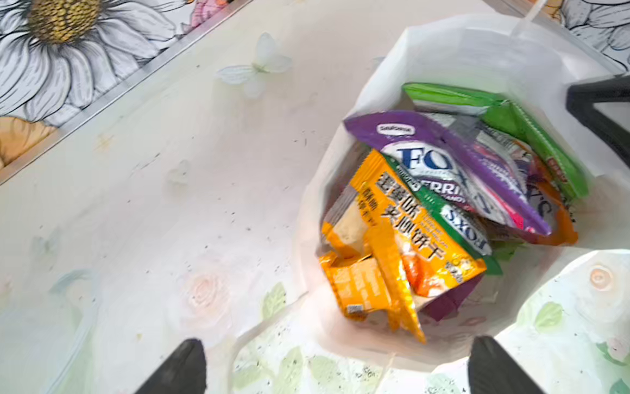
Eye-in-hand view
The distance from the camera to the spot at column 51, row 343 minus the distance to the spot at column 435, row 29 comes out to 11 inches.
Checking the spot at column 181, row 71 against the spot at column 527, row 385, the one with less depth is the spot at column 527, row 385.
The scene depth at the spot at column 11, row 185 is 23 inches.
